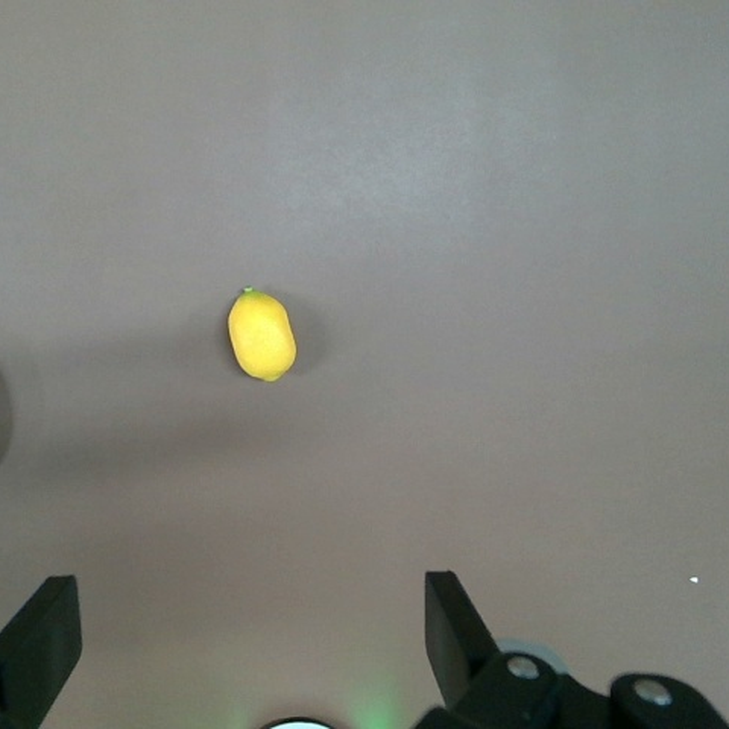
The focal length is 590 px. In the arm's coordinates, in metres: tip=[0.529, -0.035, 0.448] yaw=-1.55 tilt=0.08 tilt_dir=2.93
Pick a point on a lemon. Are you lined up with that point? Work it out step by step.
Lemon: at (260, 330)
Spot straight below the gripper: (284, 347)
Gap right in the picture ≈ -0.022 m
Gap up in the picture ≈ 0.016 m
Picture right, in the arm's axes = (cos(yaw), sin(yaw)) = (cos(-1.55), sin(-1.55)) = (0.021, -1.000)
Picture up, in the arm's axes = (-sin(yaw), cos(yaw)) = (1.000, 0.021)
Move = gap right × picture right + gap up × picture up = -0.022 × (0.021, -1.000) + 0.016 × (1.000, 0.021) = (0.016, 0.022) m
Target = tip + move = (0.529, -0.035) + (0.016, 0.022) = (0.545, -0.013) m
Length of the move = √(0.016² + 0.022²) = 0.027 m
Lined up (within 0.02 m)? 0.027 ≥ 0.02, so no
